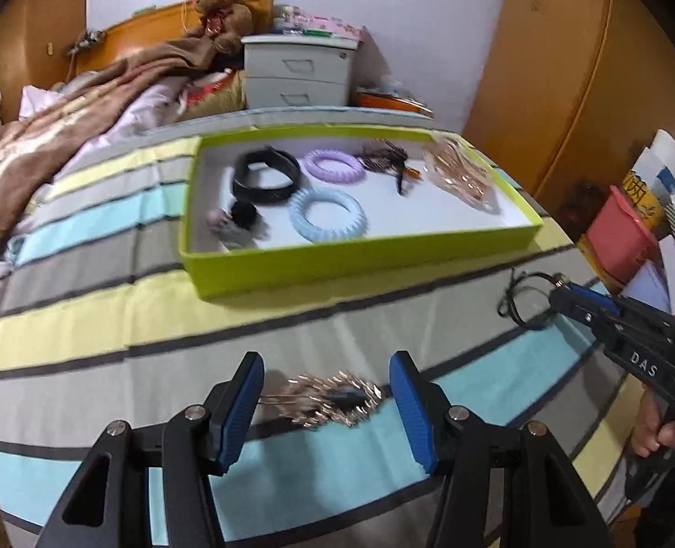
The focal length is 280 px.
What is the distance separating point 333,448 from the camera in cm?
10.7

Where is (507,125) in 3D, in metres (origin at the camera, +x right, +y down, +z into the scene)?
(0.634, -0.555, 0.802)

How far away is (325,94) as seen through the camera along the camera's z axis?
2.812 ft

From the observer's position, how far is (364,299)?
6.30 inches

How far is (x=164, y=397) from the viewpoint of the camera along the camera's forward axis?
106 mm

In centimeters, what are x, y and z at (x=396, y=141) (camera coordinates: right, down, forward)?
(6.2, -13.8, 26.7)

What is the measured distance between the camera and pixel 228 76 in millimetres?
792

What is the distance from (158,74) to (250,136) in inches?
27.52

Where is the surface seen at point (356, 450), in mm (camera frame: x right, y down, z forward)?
(9, 78, 107)

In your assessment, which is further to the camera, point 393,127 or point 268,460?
point 393,127

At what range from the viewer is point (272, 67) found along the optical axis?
0.779m

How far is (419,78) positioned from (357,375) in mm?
1470

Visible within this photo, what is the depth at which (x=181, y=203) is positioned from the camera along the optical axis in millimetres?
190

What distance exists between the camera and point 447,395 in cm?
13.0

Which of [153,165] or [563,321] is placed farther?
[153,165]

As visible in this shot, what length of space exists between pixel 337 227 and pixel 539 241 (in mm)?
215

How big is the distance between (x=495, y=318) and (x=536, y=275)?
81 mm

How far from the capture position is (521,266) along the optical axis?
20.6cm

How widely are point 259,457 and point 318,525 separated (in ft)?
0.132

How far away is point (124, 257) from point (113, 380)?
3.41 inches

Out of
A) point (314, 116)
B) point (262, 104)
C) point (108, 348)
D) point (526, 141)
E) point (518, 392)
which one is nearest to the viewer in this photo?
point (108, 348)

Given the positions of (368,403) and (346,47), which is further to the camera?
(346,47)

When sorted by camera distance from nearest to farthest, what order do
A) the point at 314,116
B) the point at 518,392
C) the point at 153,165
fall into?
the point at 518,392 → the point at 153,165 → the point at 314,116
